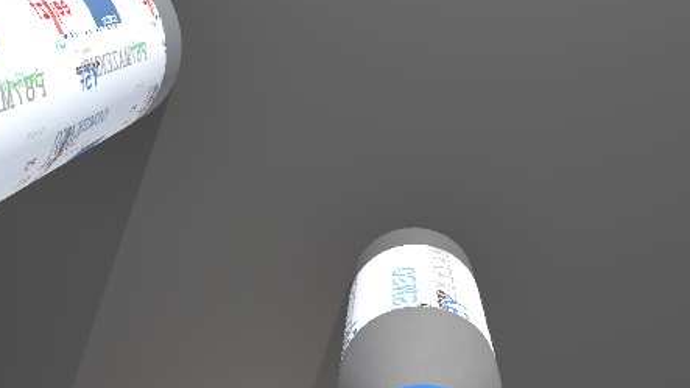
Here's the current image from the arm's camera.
**Question:** What's the z-distance of the bottle at (418, 360) from the camera? (in cm) Reply in plain English.
**Answer:** Approximately 15.7 cm.

**Question:** the camera and the spot at (36, 229) more than 40 cm apart? Yes or no?
**Answer:** no

**Question:** what depth is the spot at (506, 22) at
(in cm) Reply in plain English.
**Answer:** Close to 20.0 cm.

**Question:** What's the z-distance of the spot at (73, 384) from the camera? (in cm) Reply in plain English.
**Answer:** 25.7 cm from the camera.

